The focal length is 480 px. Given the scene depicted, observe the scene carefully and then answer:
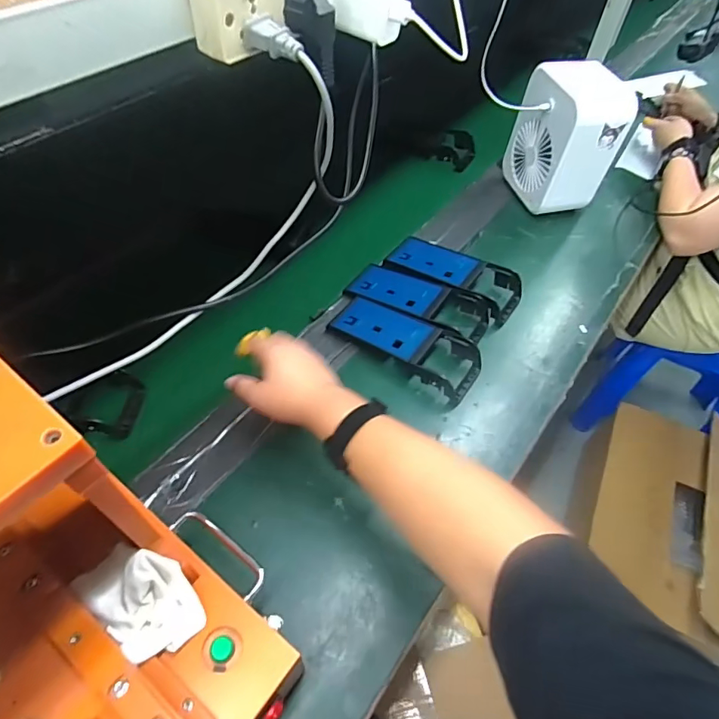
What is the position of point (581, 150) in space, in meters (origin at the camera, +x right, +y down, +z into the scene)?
(0.368, -0.346, 0.801)

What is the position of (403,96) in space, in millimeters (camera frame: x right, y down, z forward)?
(108, -641, 1178)

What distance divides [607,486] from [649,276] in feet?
1.579

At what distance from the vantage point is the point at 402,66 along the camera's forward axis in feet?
3.758

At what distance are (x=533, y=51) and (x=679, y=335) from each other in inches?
43.00

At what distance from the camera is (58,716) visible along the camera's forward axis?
0.305 metres

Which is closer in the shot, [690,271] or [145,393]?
[145,393]

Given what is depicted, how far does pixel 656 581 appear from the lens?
1024 mm

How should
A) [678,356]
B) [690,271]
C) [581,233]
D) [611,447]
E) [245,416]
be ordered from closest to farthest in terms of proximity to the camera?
[245,416] < [581,233] < [690,271] < [611,447] < [678,356]

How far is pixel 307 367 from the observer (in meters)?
0.511

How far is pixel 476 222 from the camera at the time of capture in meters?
0.889

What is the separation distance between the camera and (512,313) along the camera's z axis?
758 millimetres

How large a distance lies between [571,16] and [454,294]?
1.329 meters

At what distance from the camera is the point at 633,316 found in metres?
1.147

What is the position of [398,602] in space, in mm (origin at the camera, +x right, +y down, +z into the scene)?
(39, 245, 488)

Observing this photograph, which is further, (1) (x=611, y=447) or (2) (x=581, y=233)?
(1) (x=611, y=447)

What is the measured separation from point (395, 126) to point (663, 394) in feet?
3.950

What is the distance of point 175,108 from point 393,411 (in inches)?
26.62

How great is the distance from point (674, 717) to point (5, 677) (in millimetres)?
384

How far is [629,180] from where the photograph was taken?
1024mm

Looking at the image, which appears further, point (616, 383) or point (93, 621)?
point (616, 383)

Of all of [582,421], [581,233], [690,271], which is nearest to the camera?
[581,233]

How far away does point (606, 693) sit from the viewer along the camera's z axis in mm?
233
